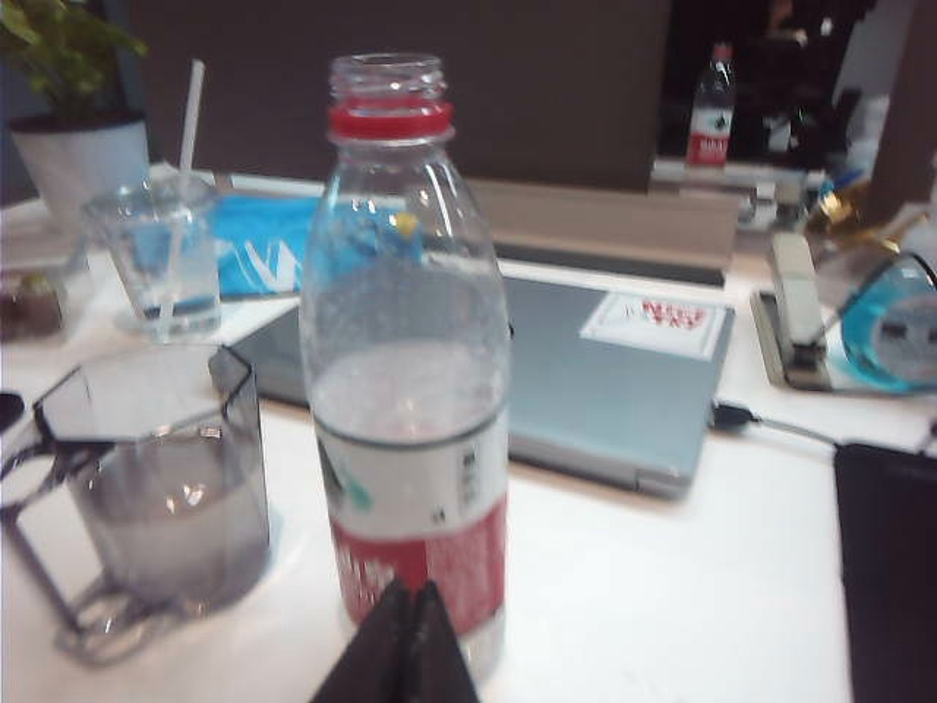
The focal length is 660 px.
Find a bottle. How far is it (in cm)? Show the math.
Pixel: (401, 311)
Opposite edges: (303, 365), (508, 365)
Apparent size = 508 - 303 = 205 px
Physical size ≈ 6.0 cm
Depth = focal length · physical size / apparent size = 660 · 6.0 / 205 = 19.3 cm
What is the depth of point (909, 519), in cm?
33.4
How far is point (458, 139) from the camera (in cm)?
76.4
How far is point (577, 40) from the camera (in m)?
0.666
